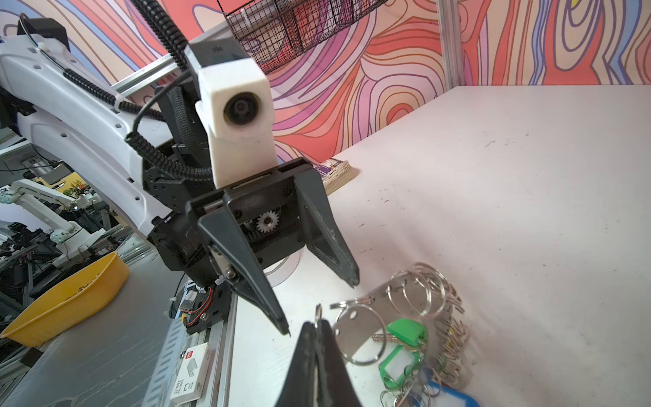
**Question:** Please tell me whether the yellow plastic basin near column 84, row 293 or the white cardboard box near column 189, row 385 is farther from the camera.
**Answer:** The yellow plastic basin

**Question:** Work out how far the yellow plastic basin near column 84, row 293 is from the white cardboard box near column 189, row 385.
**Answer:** 16.8 inches

